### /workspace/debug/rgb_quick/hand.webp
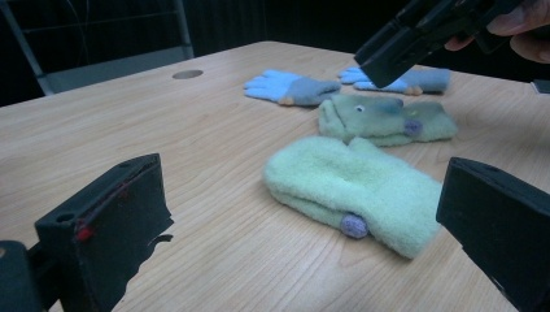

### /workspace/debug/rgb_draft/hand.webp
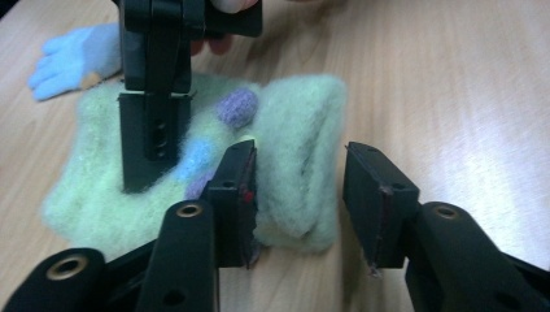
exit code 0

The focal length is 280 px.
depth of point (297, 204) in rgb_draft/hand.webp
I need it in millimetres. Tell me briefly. The depth of point (297, 204) in rgb_draft/hand.webp is 98 mm.
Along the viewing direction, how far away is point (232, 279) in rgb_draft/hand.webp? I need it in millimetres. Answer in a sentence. From the lens, point (232, 279) in rgb_draft/hand.webp is about 112 mm away.
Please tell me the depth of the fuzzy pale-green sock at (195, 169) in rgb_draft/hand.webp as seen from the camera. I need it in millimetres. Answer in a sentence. The distance between the lens and the fuzzy pale-green sock at (195, 169) in rgb_draft/hand.webp is 101 mm.
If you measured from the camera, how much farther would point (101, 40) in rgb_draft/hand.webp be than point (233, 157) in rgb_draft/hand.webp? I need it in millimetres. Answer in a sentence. The range offset of point (101, 40) in rgb_draft/hand.webp beyond point (233, 157) in rgb_draft/hand.webp is 138 mm.
